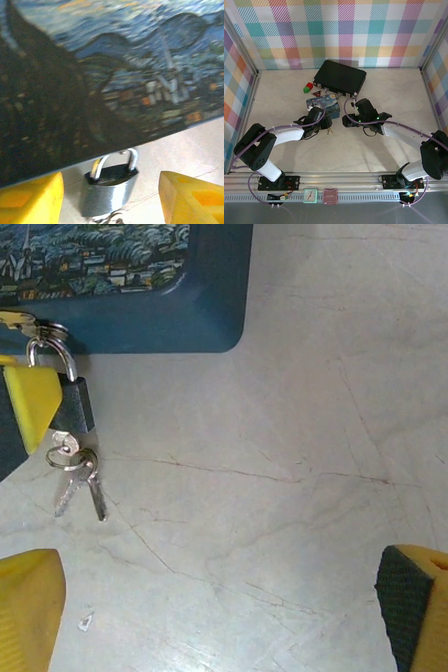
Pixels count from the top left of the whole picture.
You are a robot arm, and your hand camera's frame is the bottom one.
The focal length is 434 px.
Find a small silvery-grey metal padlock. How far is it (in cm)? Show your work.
Location: (77, 406)
Edges: (70, 432), (81, 377)
Size in the image = sqrt((81 - 70)^2 + (432 - 377)^2) = 56 px
Real size: about 3.0 cm
Depth = focal length * real size / size in the image = 434 * 3.0 / 56 = 23.2 cm
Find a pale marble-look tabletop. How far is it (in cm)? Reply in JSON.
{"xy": [363, 364], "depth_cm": 19.4}
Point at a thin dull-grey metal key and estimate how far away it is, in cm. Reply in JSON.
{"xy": [95, 496], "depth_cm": 22.7}
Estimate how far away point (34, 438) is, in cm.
16.4
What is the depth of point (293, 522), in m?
0.191
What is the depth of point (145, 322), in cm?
17.8
